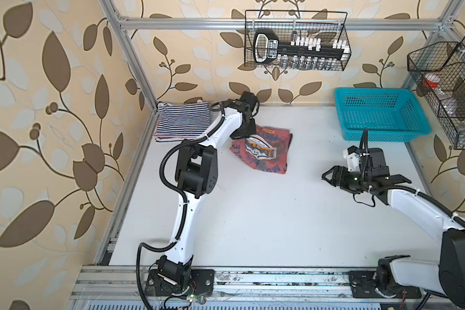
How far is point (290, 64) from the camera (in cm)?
89.9
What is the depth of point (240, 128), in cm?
87.0
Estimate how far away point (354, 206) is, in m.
0.754
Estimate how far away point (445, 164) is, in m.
0.942
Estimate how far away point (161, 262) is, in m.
0.660
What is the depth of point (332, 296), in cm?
74.4
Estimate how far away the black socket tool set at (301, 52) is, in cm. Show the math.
True size ≈ 11.7 cm
Edges: (300, 69), (302, 36)
Size in pixels = sqrt((302 - 300)^2 + (69 - 36)^2) = 33 px
Focal length ≈ 250 px
Depth = focal length * true size / size in pixels = 250 * 11.7 / 33 = 88.6 cm
